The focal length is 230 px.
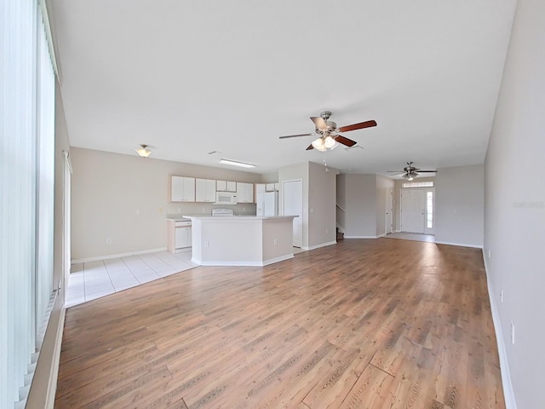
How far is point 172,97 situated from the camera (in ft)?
8.82

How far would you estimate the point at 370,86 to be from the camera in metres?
2.41

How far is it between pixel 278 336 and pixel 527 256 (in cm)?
201

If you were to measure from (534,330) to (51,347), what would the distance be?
2.92m

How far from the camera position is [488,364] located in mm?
1887

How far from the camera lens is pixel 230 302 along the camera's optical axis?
3.07 meters

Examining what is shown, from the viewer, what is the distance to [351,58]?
1.95 meters

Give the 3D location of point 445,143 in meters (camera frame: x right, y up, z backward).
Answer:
(3.46, 1.22, -4.50)

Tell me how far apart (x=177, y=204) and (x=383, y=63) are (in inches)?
244

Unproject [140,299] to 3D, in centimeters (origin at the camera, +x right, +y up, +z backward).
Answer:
(-184, -133, -315)

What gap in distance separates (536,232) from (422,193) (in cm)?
1008

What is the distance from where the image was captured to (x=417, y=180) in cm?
973

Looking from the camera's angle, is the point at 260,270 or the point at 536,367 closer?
the point at 536,367

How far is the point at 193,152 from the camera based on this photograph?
214 inches

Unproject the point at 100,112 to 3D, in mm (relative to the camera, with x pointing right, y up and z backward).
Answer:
(-2408, 1284, -3164)

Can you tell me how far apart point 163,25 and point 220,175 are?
20.2 ft

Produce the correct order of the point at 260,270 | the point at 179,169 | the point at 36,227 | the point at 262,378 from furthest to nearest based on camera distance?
the point at 179,169
the point at 260,270
the point at 262,378
the point at 36,227

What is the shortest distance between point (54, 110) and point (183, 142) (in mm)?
2694

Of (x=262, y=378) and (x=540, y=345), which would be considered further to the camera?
(x=262, y=378)

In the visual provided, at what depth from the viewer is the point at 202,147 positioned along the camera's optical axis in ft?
16.2

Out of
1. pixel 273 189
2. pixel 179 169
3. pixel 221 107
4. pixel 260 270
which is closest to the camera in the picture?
pixel 221 107

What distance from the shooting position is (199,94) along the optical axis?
260cm

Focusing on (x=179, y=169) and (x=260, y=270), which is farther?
(x=179, y=169)
